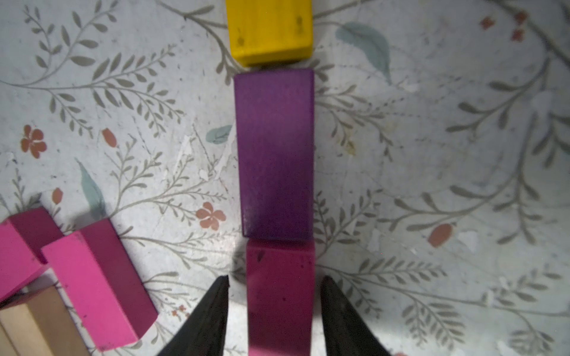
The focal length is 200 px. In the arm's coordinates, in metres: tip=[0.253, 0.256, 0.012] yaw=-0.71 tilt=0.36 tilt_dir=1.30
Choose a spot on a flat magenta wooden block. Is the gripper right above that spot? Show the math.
Flat magenta wooden block: at (280, 292)
Where the gripper would land: (277, 288)
Error right in the picture ~ 0.003 m
Error up in the picture ~ 0.007 m
Picture right, in the arm's axes = (cos(yaw), sin(yaw)) = (cos(-0.71), sin(-0.71)) = (0.758, -0.652)
Picture up, in the arm's axes = (-sin(yaw), cos(yaw)) = (0.652, 0.758)
Move = error right * picture right + error up * picture up = 0.003 * (0.758, -0.652) + 0.007 * (0.652, 0.758) = (0.007, 0.003) m
Goal = tip + move = (0.253, 0.256) + (0.007, 0.003) = (0.260, 0.259) m
Distance to move = sqrt(0.007**2 + 0.003**2) = 0.008 m
Lined up (within 0.02 m)? 0.008 < 0.02, so yes
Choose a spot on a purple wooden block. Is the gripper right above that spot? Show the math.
Purple wooden block: at (274, 154)
Where the gripper would land: (277, 288)
Error right in the picture ~ 0.001 m
Error up in the picture ~ 0.060 m
Picture right, in the arm's axes = (cos(yaw), sin(yaw)) = (cos(-0.71), sin(-0.71)) = (0.758, -0.652)
Picture up, in the arm's axes = (-sin(yaw), cos(yaw)) = (0.652, 0.758)
Move = error right * picture right + error up * picture up = 0.001 * (0.758, -0.652) + 0.060 * (0.652, 0.758) = (0.040, 0.045) m
Goal = tip + move = (0.253, 0.256) + (0.040, 0.045) = (0.293, 0.301) m
Distance to move = sqrt(0.040**2 + 0.045**2) = 0.060 m
Lined up (within 0.02 m)? 0.060 >= 0.02, so no
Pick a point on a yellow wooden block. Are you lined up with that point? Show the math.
Yellow wooden block: at (270, 31)
Where the gripper would land: (277, 288)
Error right in the picture ~ -0.001 m
Error up in the picture ~ 0.098 m
Picture right, in the arm's axes = (cos(yaw), sin(yaw)) = (cos(-0.71), sin(-0.71)) = (0.758, -0.652)
Picture up, in the arm's axes = (-sin(yaw), cos(yaw)) = (0.652, 0.758)
Move = error right * picture right + error up * picture up = -0.001 * (0.758, -0.652) + 0.098 * (0.652, 0.758) = (0.063, 0.075) m
Goal = tip + move = (0.253, 0.256) + (0.063, 0.075) = (0.316, 0.331) m
Distance to move = sqrt(0.063**2 + 0.075**2) = 0.098 m
Lined up (within 0.02 m)? 0.098 >= 0.02, so no
